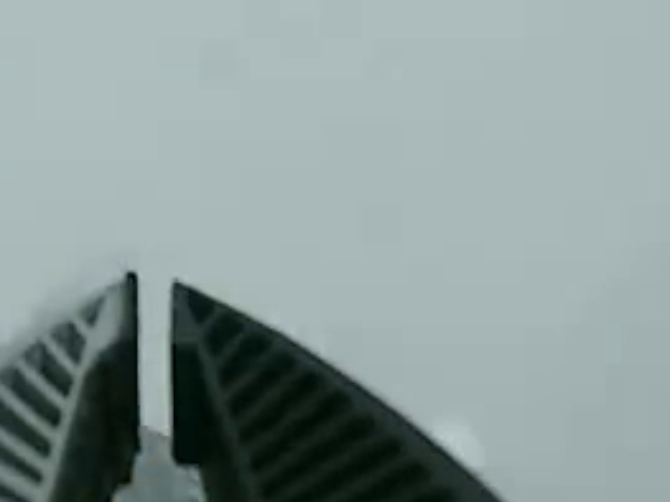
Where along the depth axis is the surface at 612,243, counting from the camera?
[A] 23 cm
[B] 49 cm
B
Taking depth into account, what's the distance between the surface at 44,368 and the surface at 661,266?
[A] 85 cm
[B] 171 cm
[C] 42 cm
C
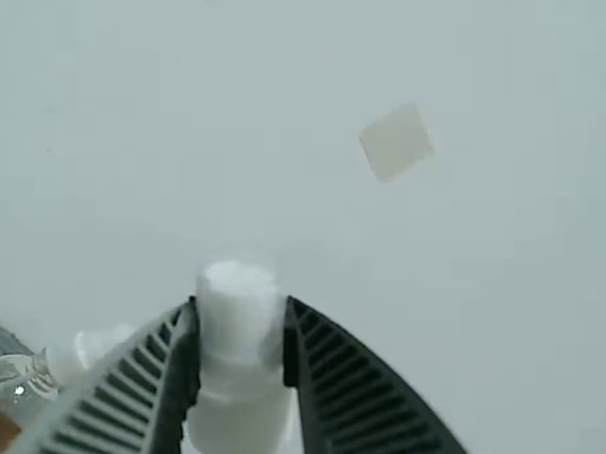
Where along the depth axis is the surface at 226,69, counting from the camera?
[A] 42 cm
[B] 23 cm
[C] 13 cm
A
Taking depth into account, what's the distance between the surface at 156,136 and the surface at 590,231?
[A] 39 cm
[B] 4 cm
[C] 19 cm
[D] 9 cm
A
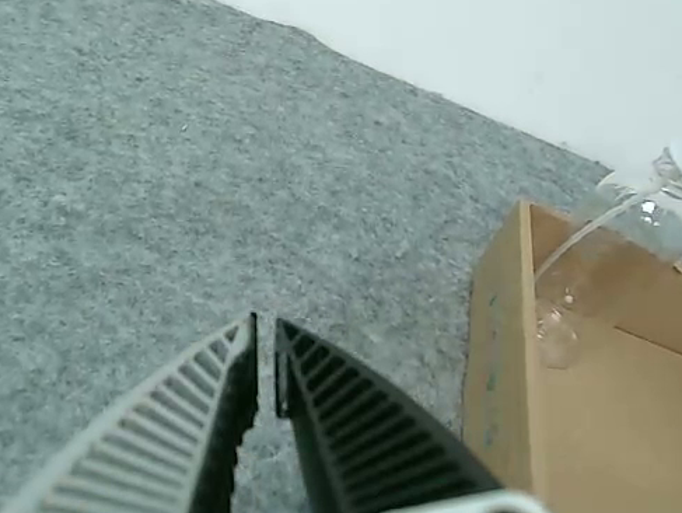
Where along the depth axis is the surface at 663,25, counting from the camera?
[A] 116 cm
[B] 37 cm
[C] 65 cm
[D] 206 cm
B
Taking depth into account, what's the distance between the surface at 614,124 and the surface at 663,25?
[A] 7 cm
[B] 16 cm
A
